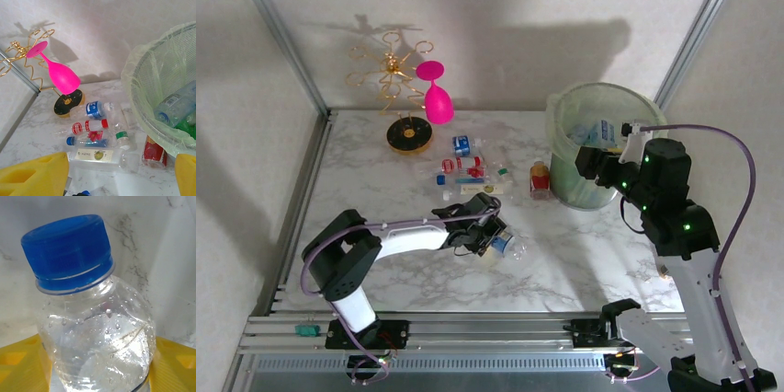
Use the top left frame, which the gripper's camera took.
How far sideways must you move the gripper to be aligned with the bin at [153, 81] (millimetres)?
Right: 60 mm.
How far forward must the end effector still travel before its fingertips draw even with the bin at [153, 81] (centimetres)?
Approx. 22.6 cm.
